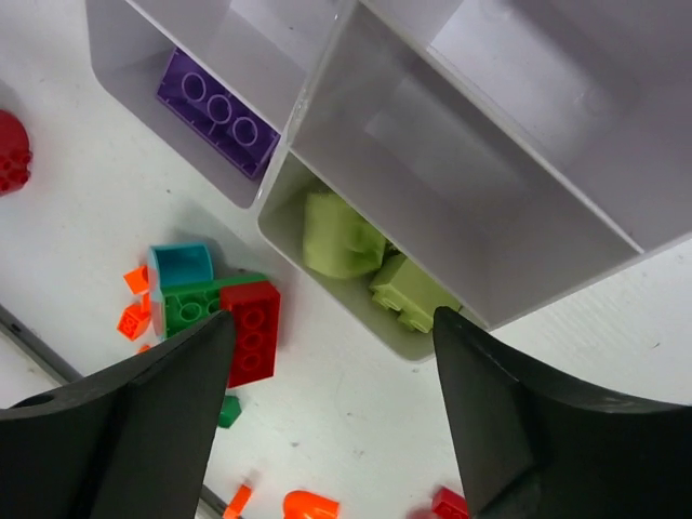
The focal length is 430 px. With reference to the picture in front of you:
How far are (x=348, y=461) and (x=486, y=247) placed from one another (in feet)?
0.656

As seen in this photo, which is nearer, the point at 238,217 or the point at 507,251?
the point at 507,251

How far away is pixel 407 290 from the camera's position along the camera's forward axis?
0.176m

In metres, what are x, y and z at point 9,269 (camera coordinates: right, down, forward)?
(-0.286, 0.006, 0.355)

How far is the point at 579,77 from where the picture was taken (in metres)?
0.183

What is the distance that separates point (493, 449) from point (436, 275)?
0.066 meters

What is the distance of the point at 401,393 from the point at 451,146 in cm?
15.8

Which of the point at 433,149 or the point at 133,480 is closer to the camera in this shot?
the point at 133,480

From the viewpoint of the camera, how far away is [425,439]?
286mm

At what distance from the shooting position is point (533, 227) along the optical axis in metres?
0.174

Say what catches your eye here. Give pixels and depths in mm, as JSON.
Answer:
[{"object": "purple brick", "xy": [215, 114], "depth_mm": 199}]

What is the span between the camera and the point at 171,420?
0.098 m

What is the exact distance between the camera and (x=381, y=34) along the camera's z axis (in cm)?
12.5

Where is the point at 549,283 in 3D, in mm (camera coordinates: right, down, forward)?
(62, 6, 130)

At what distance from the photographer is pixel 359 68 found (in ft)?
0.455

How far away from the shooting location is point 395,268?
181 mm

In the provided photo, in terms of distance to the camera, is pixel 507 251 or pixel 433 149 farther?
pixel 433 149
